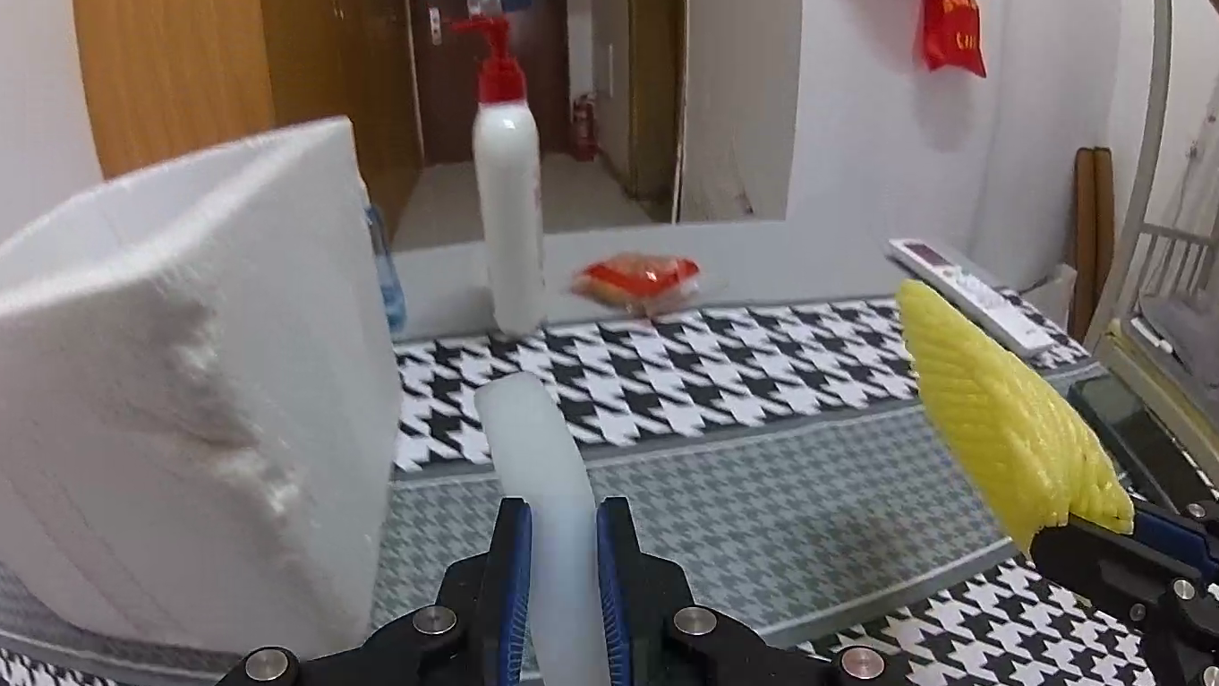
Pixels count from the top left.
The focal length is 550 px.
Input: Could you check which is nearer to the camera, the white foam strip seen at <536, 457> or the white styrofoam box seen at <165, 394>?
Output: The white styrofoam box.
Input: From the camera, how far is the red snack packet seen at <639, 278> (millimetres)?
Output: 373 mm.
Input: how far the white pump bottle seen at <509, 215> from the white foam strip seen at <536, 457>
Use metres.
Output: 0.200 m.
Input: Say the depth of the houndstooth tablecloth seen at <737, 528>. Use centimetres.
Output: 22.5 cm.
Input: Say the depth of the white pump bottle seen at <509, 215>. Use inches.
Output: 12.2 in.
